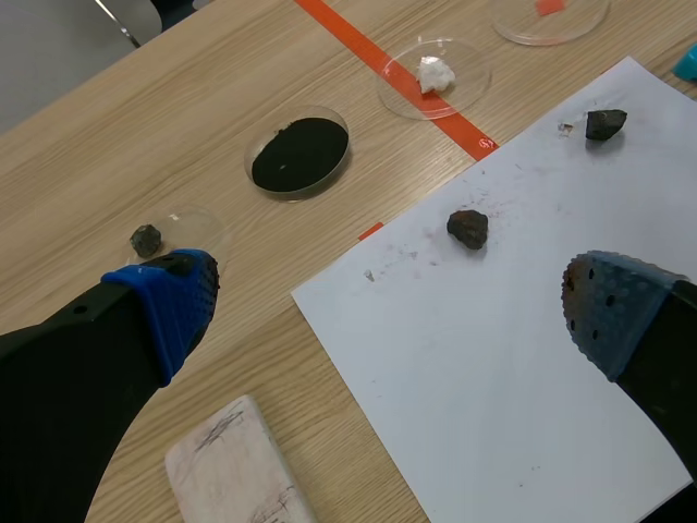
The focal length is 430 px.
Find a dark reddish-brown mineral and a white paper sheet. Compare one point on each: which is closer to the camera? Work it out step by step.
Dark reddish-brown mineral: pixel (468, 226), depth ≈ 26.8 cm
White paper sheet: pixel (497, 420), depth ≈ 23.2 cm
Compare the depths: 23.2 < 26.8
Closer: white paper sheet
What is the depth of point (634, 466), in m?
0.208
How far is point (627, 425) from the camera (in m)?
0.216
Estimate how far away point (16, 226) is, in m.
0.401
